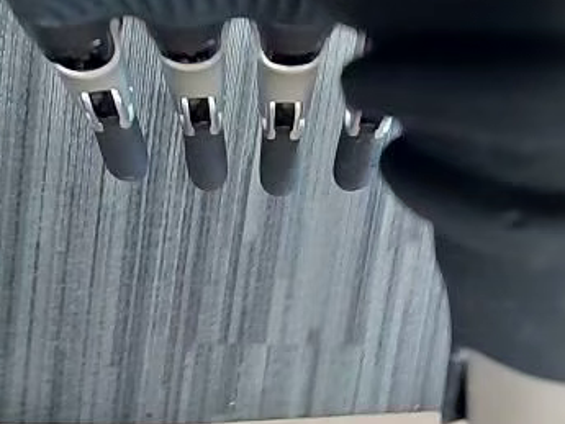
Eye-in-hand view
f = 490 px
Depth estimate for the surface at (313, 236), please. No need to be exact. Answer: 29 in
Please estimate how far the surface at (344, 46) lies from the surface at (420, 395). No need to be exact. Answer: 23 in
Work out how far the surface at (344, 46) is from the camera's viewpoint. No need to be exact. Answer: 30 in
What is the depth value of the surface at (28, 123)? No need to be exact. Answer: 22 in
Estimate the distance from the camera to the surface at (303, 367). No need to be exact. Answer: 29 in
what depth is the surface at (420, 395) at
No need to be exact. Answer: 34 in
